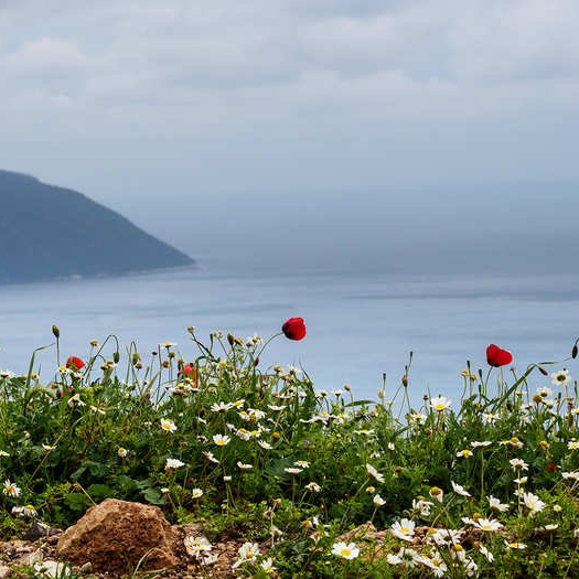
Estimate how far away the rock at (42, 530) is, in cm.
337.5
